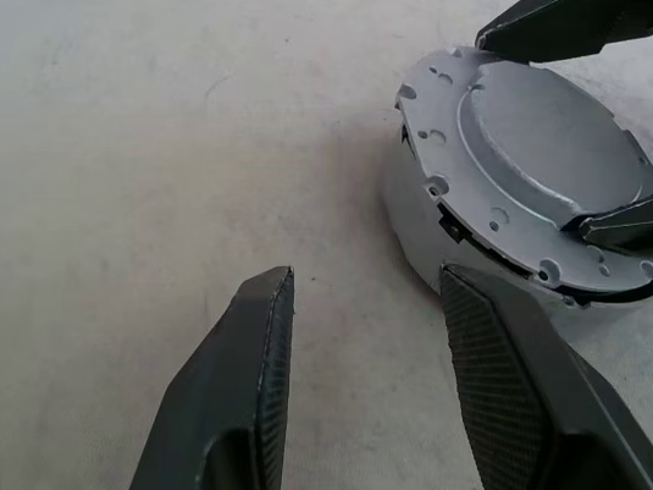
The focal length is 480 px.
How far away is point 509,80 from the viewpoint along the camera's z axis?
16.4cm

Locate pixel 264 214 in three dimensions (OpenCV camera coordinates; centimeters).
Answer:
(-2.2, -1.1, 16.9)

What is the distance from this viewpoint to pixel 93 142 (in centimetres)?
17.3

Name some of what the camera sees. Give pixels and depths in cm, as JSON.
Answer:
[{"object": "housing", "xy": [411, 237], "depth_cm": 15.1}]

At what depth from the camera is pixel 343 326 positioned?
0.149 m

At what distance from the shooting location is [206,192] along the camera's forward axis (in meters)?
0.170

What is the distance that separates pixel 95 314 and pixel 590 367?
0.124m

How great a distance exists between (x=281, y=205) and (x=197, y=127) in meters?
0.049

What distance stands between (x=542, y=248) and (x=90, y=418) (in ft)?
0.412

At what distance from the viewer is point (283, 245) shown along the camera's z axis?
16.3 centimetres

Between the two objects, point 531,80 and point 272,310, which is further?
point 531,80

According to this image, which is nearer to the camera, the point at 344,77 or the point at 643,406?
the point at 643,406

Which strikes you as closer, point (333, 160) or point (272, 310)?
point (272, 310)

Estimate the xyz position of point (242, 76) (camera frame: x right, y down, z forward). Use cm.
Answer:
(-3.7, -7.4, 21.0)

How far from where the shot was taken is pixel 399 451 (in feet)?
0.432

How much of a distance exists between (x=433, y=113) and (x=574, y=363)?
0.337 ft

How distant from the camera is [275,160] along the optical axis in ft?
0.608

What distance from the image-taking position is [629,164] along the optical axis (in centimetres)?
15.4
